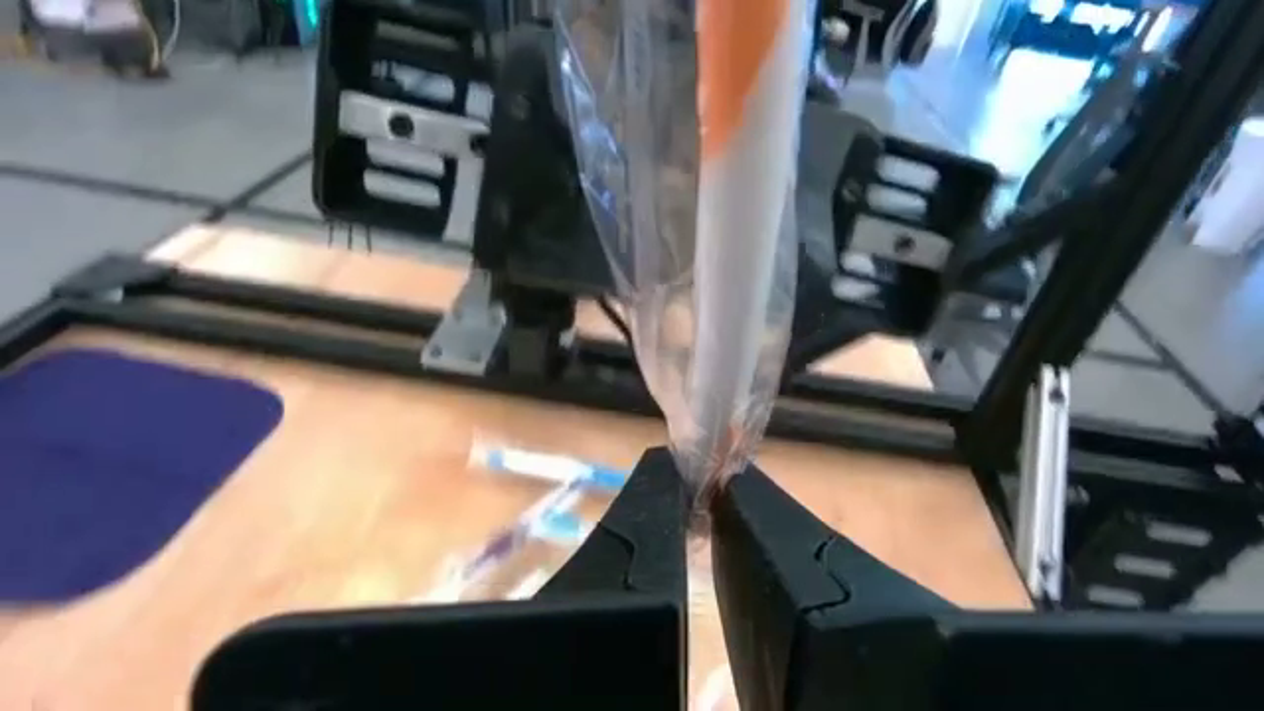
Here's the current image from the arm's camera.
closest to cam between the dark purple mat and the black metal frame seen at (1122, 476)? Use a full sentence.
Of the dark purple mat and the black metal frame seen at (1122, 476), the shallower in depth is the dark purple mat.
